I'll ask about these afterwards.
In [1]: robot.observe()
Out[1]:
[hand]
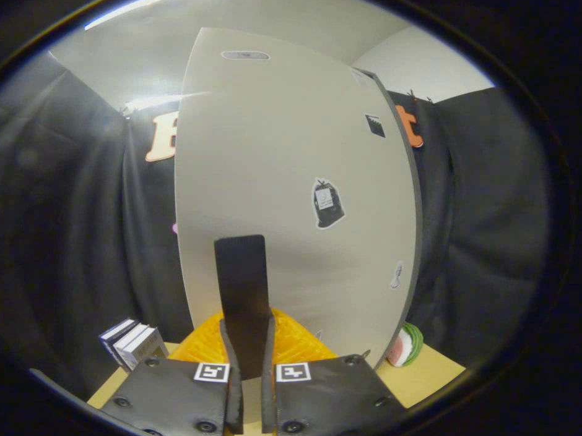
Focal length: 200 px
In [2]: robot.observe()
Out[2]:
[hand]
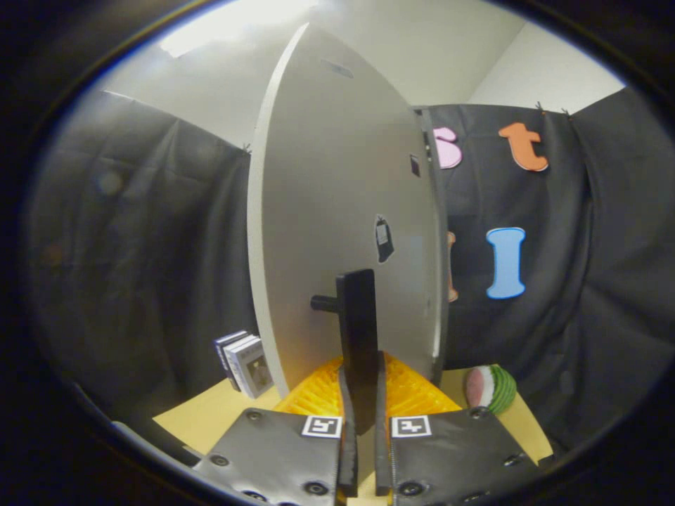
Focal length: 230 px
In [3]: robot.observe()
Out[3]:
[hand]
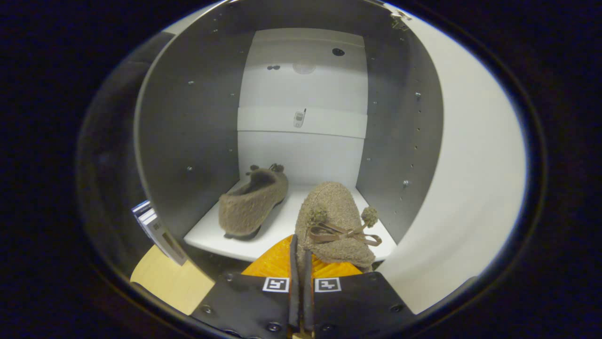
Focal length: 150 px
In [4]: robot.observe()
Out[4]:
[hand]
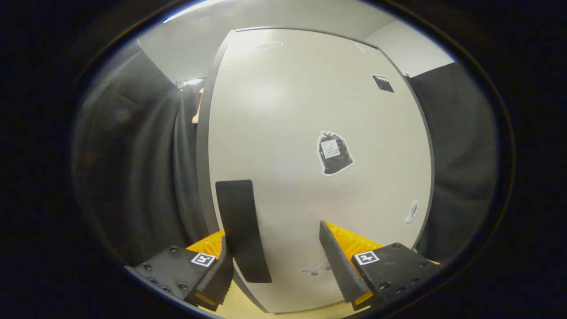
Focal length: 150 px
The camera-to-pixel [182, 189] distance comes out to 0.551 m.
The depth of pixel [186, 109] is 0.627 m.
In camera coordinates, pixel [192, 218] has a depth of 0.537 m.
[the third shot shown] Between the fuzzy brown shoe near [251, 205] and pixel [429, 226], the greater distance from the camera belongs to the fuzzy brown shoe near [251, 205].
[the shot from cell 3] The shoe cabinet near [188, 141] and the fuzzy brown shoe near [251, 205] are 0.156 m apart.
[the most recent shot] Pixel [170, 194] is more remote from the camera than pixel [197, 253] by 0.454 m.
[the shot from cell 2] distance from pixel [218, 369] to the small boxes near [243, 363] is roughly 0.394 m
